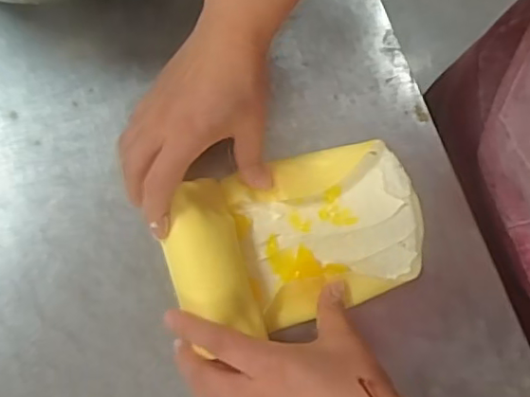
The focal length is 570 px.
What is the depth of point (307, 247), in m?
0.376
